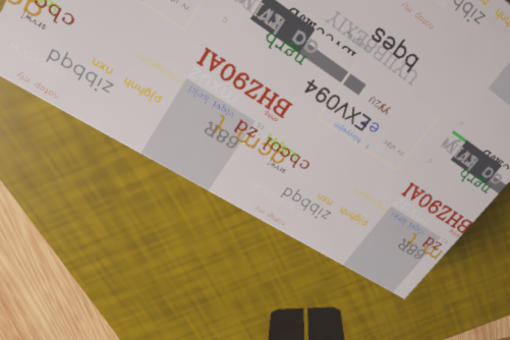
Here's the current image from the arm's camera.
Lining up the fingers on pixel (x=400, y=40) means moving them 49 mm to the right and 24 mm up.
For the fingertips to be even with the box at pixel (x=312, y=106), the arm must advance 164 mm.
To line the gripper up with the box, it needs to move 6 mm to the right.
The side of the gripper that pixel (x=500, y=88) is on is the right.
